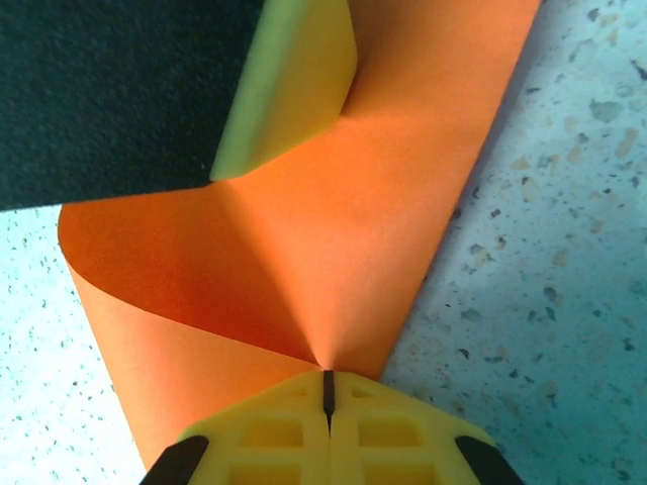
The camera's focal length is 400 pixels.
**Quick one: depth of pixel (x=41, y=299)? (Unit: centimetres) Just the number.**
15.1

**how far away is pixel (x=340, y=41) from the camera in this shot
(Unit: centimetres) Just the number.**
6.3

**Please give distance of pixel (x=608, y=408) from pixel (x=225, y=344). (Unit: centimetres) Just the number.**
8.4

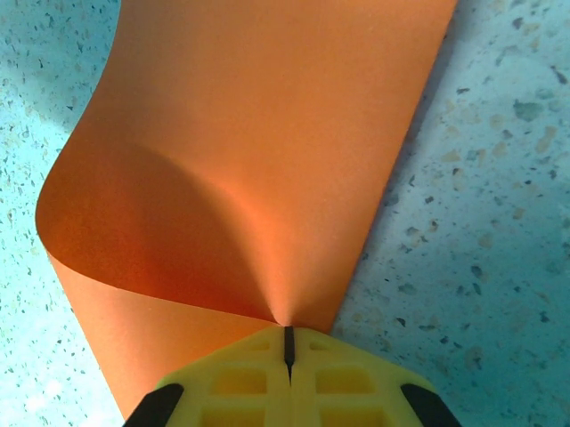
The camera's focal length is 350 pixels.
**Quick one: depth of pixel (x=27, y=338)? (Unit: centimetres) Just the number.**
15.7

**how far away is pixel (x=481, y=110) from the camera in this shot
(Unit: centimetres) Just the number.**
6.9

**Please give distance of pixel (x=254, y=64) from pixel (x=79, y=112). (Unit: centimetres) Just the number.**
7.2

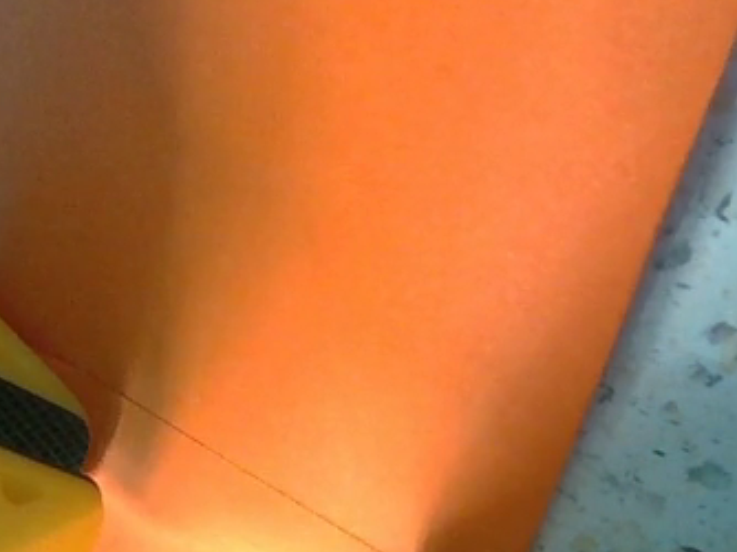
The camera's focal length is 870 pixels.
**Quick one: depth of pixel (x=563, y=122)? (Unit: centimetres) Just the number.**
8.0

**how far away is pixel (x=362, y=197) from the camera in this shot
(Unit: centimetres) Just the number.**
9.1

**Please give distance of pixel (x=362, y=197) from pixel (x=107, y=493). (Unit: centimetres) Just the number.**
5.6

